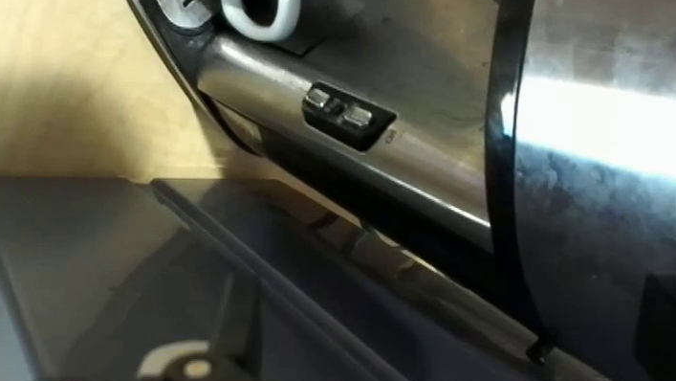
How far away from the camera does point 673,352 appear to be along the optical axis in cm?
14.6

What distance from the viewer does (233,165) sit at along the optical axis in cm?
44.4

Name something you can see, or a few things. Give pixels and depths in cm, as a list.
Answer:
- grey bin (81, 256): 28.3 cm

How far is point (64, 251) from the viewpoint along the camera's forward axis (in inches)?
11.21

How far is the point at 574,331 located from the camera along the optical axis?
0.675ft

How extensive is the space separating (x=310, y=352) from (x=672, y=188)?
0.127 m

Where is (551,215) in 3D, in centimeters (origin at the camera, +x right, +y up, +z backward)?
(5.5, -0.7, -18.5)

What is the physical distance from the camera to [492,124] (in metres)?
0.191

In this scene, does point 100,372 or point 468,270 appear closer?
point 100,372

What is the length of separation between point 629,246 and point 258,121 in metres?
0.209

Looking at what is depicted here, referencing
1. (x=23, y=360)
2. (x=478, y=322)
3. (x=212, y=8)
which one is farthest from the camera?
(x=212, y=8)

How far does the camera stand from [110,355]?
0.698ft

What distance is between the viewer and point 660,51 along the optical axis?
5.94 inches

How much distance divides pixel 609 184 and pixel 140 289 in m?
0.172

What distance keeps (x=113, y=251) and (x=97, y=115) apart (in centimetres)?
11.9

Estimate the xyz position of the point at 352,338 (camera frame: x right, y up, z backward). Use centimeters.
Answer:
(0.5, -5.1, -24.1)

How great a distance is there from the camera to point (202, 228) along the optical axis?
0.332 meters
